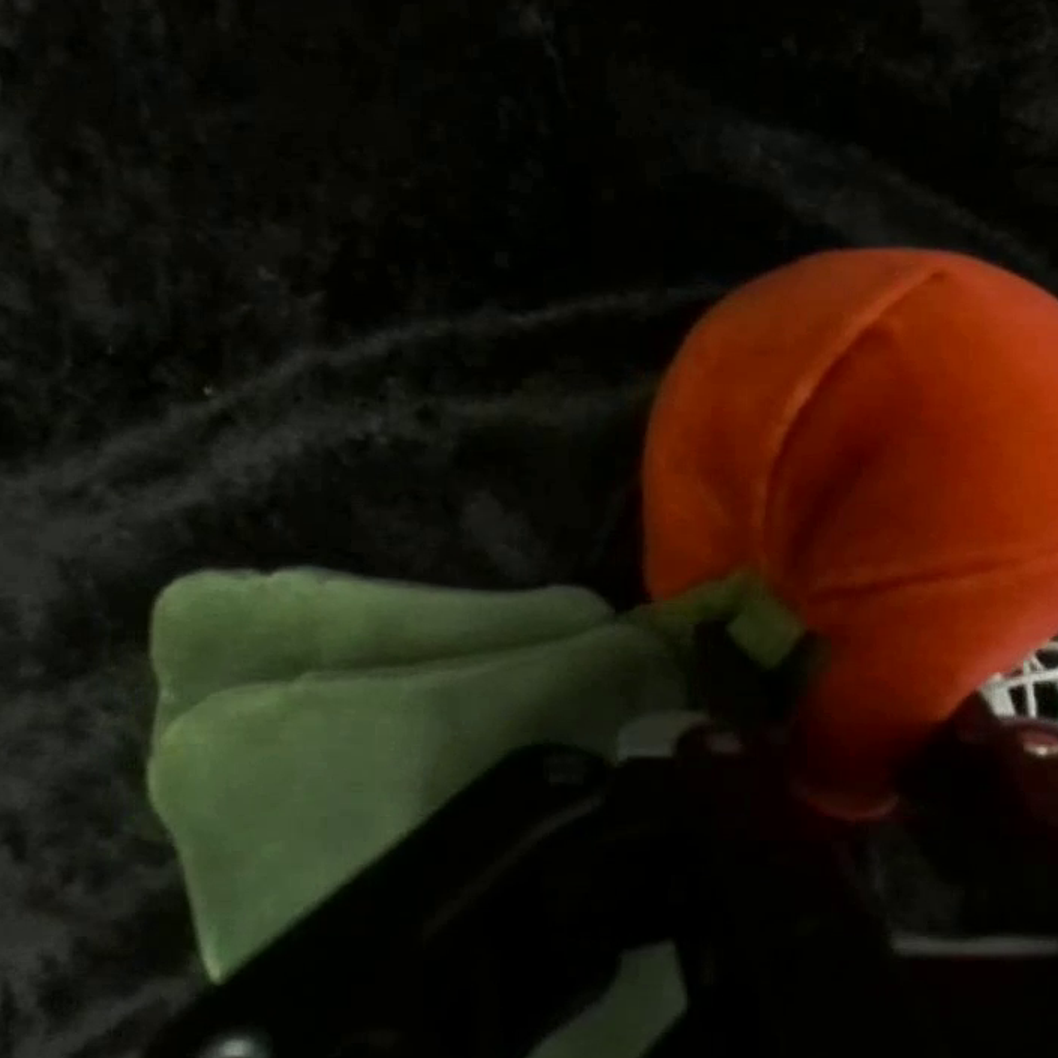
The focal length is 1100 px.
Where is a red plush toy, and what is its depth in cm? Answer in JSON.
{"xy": [898, 459], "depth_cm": 14.1}
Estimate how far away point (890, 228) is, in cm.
20.2
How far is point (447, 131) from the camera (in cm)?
19.9
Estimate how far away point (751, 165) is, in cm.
20.1
